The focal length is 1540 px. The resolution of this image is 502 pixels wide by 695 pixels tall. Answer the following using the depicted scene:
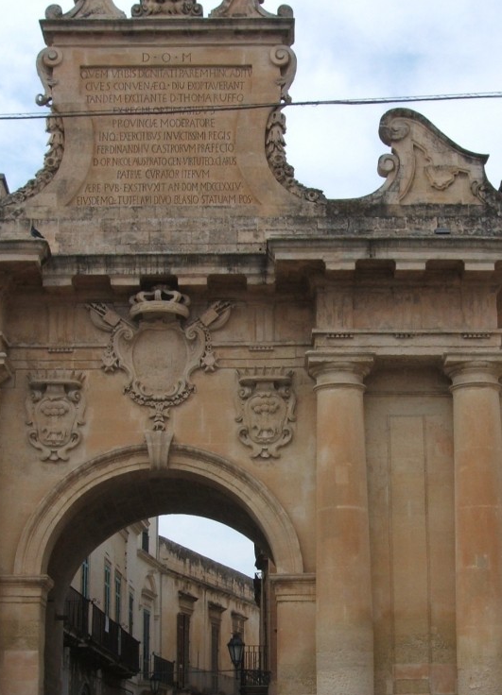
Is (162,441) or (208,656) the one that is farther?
(208,656)

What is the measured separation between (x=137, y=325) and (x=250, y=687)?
59.6ft

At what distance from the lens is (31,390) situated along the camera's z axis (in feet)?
67.0

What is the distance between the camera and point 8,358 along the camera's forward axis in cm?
2022

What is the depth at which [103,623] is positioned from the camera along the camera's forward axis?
120ft

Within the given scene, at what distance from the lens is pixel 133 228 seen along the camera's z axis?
2056 centimetres

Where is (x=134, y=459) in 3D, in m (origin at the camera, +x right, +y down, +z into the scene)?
(-1.53, 1.48, 20.22)

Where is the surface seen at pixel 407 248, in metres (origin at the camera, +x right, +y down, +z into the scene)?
(1.99, -1.25, 19.64)

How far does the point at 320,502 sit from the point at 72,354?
3.92m

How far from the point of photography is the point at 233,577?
56334 millimetres

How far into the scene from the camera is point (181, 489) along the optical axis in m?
21.8

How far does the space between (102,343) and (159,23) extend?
4.45 m

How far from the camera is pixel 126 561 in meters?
43.1

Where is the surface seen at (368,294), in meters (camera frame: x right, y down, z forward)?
(1.54, -0.70, 20.25)

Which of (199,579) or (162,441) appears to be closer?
(162,441)

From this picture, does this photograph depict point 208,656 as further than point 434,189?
Yes

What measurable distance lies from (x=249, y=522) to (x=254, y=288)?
3.96 metres

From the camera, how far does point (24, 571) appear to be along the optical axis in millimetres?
19777

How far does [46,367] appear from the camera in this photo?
20550mm

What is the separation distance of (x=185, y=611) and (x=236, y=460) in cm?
3147

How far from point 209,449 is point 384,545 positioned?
2589 millimetres
